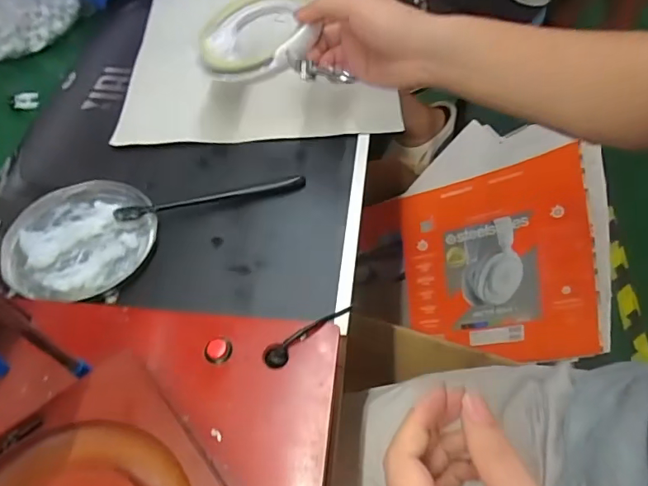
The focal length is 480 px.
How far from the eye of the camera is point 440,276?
1005 millimetres

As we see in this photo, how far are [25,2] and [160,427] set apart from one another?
0.603m

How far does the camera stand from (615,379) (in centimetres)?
46.6

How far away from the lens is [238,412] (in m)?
0.305

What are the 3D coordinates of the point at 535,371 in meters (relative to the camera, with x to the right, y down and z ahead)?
(0.223, 0.136, 0.498)

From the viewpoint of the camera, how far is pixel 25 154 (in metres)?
0.495

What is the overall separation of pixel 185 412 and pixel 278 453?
0.066m

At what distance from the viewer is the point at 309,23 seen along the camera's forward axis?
0.451 meters

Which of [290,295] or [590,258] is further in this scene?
[590,258]

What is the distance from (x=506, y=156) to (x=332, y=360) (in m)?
0.785

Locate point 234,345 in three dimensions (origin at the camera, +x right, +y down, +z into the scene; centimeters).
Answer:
(-6.0, 7.0, 32.7)

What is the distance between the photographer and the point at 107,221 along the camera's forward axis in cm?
44.5

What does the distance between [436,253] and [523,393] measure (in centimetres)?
55.5

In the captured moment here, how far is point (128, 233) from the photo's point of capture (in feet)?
1.441

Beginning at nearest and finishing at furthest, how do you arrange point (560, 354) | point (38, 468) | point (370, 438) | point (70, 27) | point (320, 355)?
point (38, 468) < point (320, 355) < point (370, 438) < point (70, 27) < point (560, 354)

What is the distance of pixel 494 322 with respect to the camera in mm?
882

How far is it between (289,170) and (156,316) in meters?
0.203

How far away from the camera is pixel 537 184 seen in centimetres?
87.3

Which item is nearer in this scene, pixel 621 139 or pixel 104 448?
pixel 104 448

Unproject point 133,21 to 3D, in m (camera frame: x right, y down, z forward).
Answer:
(-0.242, -0.282, 0.627)

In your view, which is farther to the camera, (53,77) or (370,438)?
(53,77)

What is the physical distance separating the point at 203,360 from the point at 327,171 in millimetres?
234

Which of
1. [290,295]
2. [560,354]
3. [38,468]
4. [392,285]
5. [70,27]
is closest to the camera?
[38,468]
